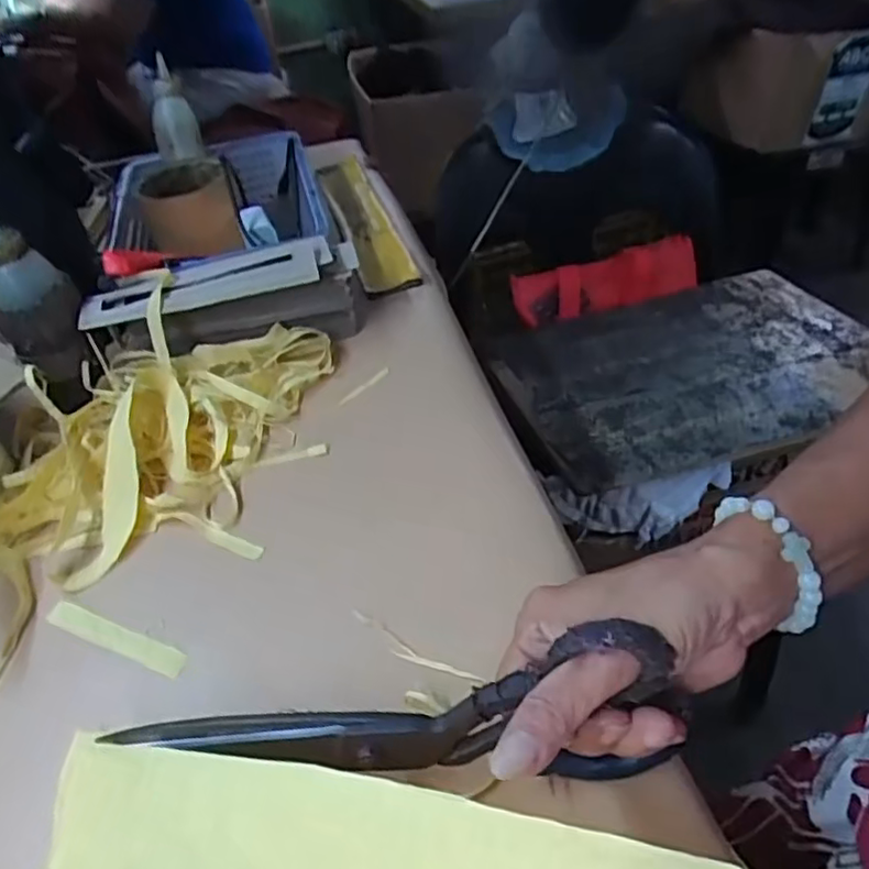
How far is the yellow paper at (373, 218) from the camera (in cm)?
64.9
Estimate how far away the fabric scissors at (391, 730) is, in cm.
27.0
